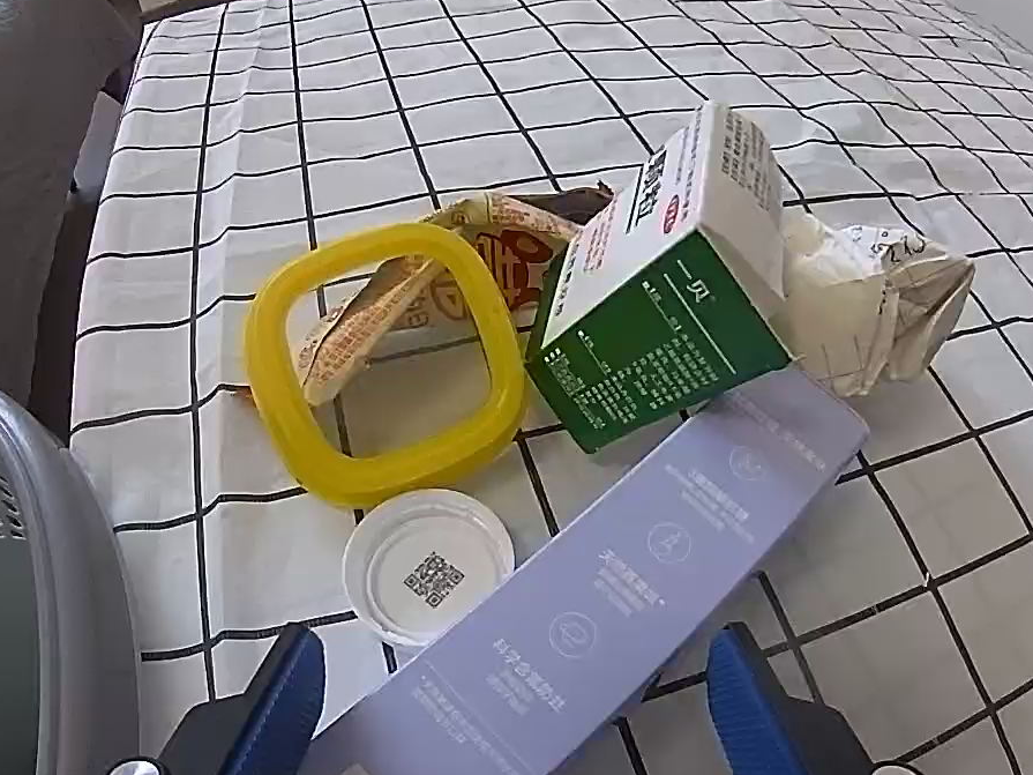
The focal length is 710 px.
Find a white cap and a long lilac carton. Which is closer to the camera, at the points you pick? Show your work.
White cap: pixel (425, 554), depth: about 17.6 cm
Long lilac carton: pixel (425, 764), depth: about 10.7 cm
Compare the depths: 10.7 < 17.6
Closer: long lilac carton
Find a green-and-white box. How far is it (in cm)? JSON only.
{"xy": [656, 314], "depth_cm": 13.4}
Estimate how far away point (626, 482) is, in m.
0.136
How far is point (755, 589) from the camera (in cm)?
17.1
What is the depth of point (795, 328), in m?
0.151
